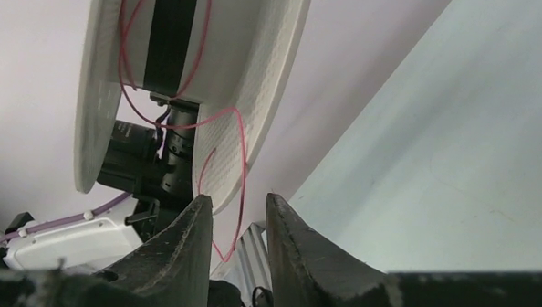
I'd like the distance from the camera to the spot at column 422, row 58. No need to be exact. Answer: Roughly 0.71 m.
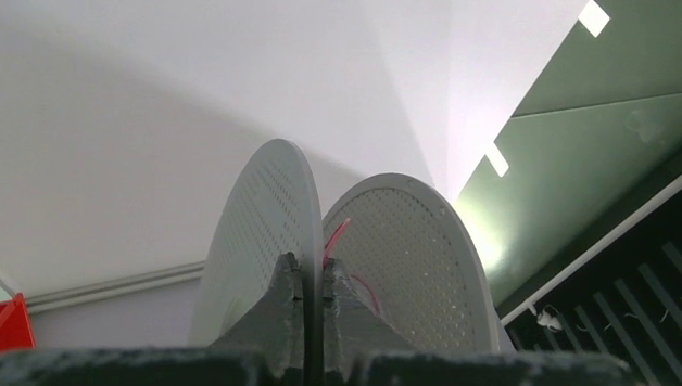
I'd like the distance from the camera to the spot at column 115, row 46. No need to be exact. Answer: Roughly 0.51 m.
